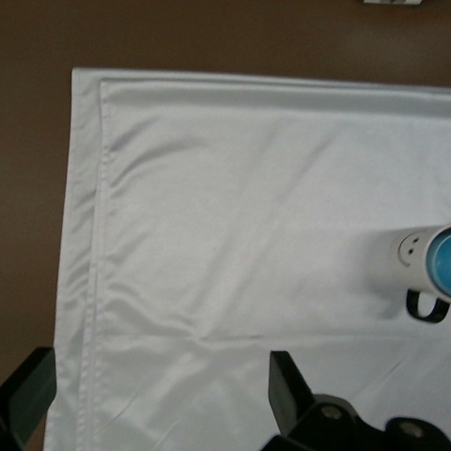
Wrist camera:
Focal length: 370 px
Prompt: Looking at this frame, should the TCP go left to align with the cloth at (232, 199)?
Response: No.

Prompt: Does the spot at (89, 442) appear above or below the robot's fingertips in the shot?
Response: Below.

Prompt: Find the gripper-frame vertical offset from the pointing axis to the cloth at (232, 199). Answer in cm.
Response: Up by 7.3 centimetres.

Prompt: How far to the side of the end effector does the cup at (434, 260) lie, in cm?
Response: Right by 29.4 centimetres.

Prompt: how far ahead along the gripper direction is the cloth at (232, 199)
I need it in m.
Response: Approximately 0.350 metres.

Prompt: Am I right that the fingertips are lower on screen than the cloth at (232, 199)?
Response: Yes.

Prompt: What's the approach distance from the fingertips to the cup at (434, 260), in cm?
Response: Approximately 25.0 centimetres.

